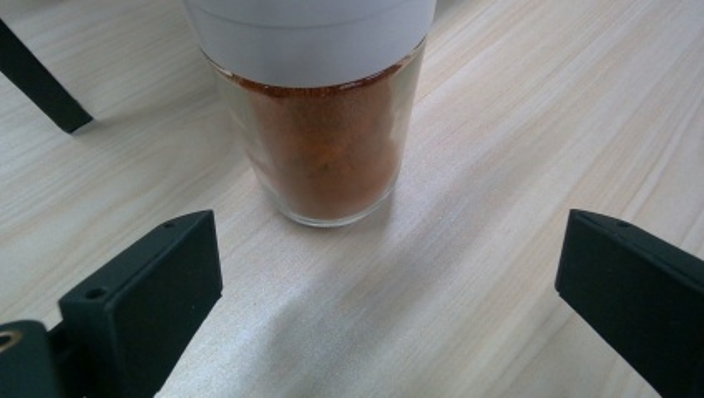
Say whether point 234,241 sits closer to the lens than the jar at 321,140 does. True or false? false
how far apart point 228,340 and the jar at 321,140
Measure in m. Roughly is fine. About 0.08 meters, straight-line.
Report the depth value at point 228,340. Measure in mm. About 130 millimeters.
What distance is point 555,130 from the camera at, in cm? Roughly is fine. Its depth is about 17 centimeters.
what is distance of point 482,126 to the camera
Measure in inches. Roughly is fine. 7 inches, roughly.
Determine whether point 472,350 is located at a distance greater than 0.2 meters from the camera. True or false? false
